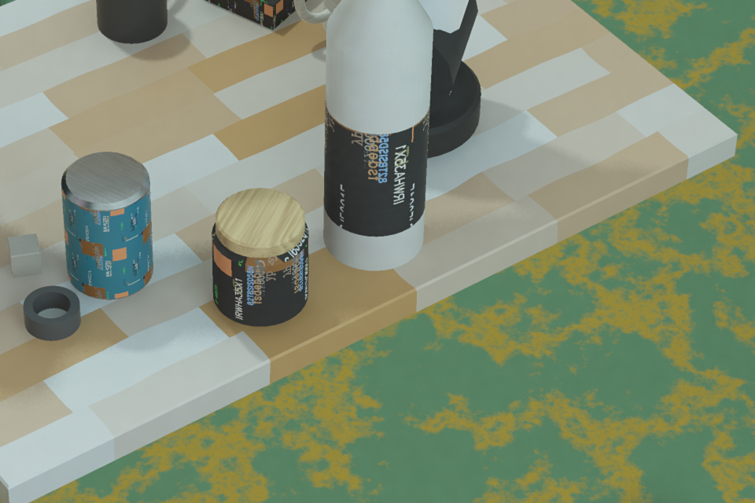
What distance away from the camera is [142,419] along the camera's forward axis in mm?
2344

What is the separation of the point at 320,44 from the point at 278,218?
367 mm

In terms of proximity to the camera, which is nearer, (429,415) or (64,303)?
(64,303)

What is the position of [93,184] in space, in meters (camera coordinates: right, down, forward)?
(-0.236, -0.056, 2.390)

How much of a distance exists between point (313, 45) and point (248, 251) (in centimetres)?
39.7

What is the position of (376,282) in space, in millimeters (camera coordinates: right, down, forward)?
(-1, 27, 2471)

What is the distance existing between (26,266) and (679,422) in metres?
1.318

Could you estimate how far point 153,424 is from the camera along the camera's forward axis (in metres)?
2.352

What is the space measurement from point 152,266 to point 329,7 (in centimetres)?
37.1

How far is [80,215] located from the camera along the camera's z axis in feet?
7.819

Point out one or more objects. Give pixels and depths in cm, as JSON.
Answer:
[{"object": "jar", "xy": [260, 257], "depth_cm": 236.9}]

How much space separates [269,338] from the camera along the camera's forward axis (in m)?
2.417

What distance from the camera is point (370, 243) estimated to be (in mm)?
2460

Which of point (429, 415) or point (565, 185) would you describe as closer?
point (565, 185)

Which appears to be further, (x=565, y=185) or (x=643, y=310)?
(x=643, y=310)

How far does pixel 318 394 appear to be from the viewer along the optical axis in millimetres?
3591

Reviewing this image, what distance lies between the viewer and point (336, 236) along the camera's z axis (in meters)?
2.474

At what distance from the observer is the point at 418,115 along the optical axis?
2383 mm
